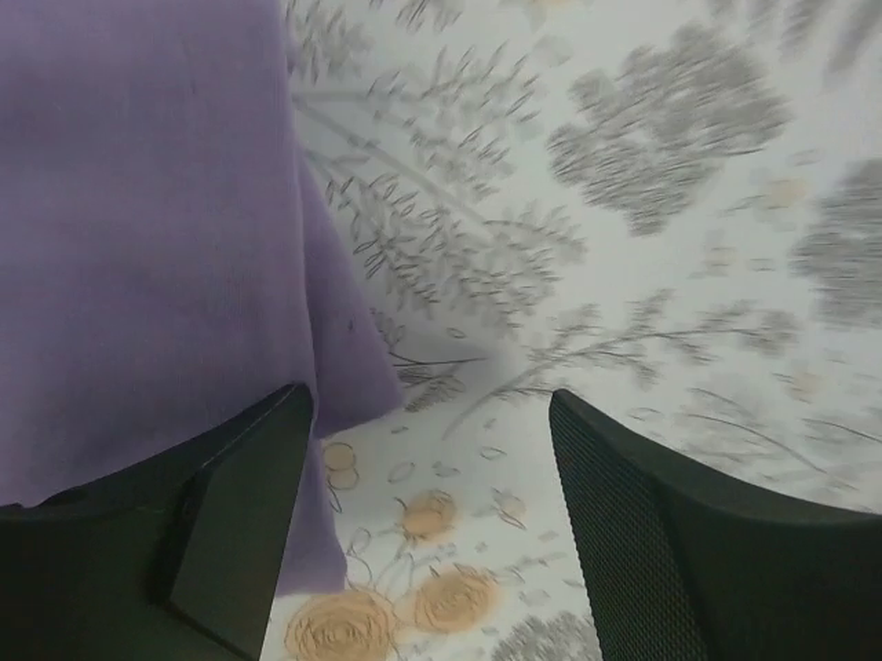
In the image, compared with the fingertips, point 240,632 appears lower.
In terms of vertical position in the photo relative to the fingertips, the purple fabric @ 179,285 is further up.
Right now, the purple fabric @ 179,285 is 2.9 inches from the gripper tips.
